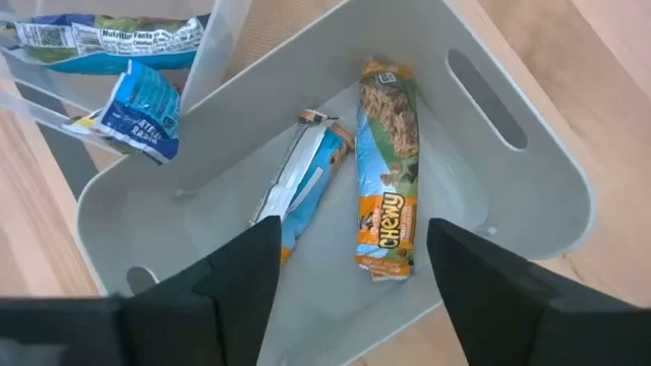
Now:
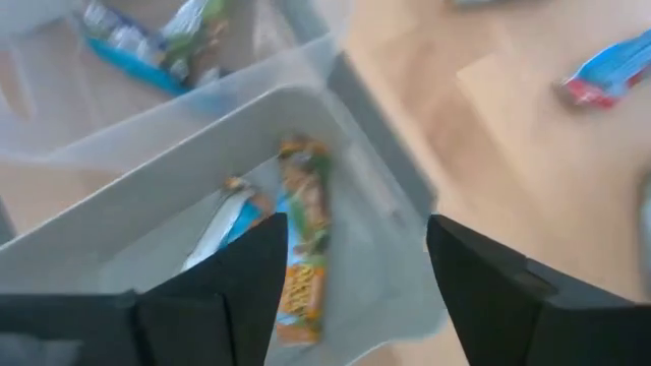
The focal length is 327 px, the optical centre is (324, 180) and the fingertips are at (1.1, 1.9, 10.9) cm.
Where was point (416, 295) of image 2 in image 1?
[520, 221]
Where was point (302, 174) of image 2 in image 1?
[386, 98]
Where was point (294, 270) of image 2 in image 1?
[382, 201]
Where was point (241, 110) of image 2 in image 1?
[324, 18]
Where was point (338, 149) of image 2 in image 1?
[423, 72]
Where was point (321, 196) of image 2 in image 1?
[408, 122]
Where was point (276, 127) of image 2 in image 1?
[357, 49]
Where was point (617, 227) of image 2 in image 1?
out of view
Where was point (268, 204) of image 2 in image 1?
[347, 136]
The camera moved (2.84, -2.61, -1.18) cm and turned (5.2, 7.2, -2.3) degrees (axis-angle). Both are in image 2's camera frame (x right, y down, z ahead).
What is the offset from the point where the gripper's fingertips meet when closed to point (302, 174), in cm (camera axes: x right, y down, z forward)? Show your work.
In image 1: (386, 98)
Lens distortion: small
Without the rotation = (386, 98) rotated by (-5.2, -7.2, 2.3) degrees = (346, 132)
Parallax in x = 346 - 302 = 44 px
Pixels from centre = 346 - 324 = 22 px
Depth = (focal length · move right - pixels from centre · move ahead) / parallax = (327 · 2.84 - 22 · (-1.18)) / 44 = (928.68 - (-25.96)) / 44 = 954.64 / 44 = 21.7 cm
Right of the camera = (x - centre x) · depth / focal length = (302 - 324) · 21.7 / 327 = -1.5 cm
Down from the camera = (y - centre y) · depth / focal length = (174 - 180) · 21.7 / 327 = -0.4 cm
Offset = (right, down, depth) - fingertips = (-1.5, -0.4, 21.7) - (1.1, 1.9, 10.9) = (-2.6, -2.3, 10.8) cm
Between the fingers? no
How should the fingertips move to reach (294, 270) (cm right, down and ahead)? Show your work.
In image 1: (382, 201)
Lens distortion: small
Without the rotation = (382, 201) rotated by (-5.2, -7.2, 2.3) degrees = (339, 232)
Parallax in x = 339 - 294 = 45 px
Pixels from centre = 339 - 324 = 15 px
Depth = (focal length · move right - pixels from centre · move ahead) / parallax = (327 · 2.84 - 15 · (-1.18)) / 45 = (928.68 - (-17.7)) / 45 = 946.38 / 45 = 21.0 cm
Right of the camera = (x - centre x) · depth / focal length = (294 - 324) · 21.0 / 327 = -1.9 cm
Down from the camera = (y - centre y) · depth / focal length = (270 - 180) · 21.0 / 327 = 5.8 cm
Offset = (right, down, depth) - fingertips = (-1.9, 5.8, 21.0) - (1.1, 1.9, 10.9) = (-3.0, 3.9, 10.1) cm
Between the fingers? no
